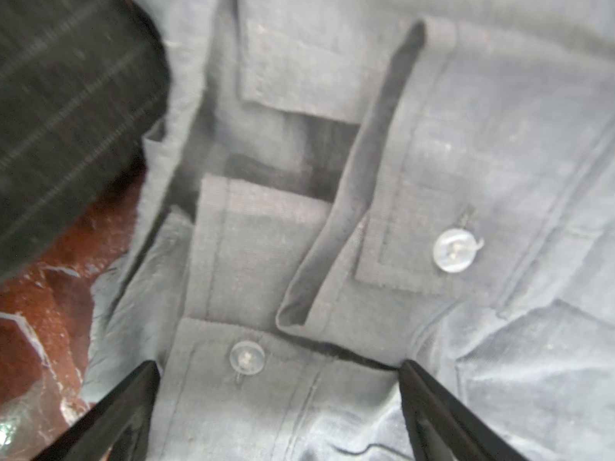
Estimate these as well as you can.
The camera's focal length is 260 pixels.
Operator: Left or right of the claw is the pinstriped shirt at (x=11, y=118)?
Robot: The answer is left.
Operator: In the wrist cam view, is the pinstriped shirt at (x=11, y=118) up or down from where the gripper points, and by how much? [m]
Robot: Target offset 0.08 m up.
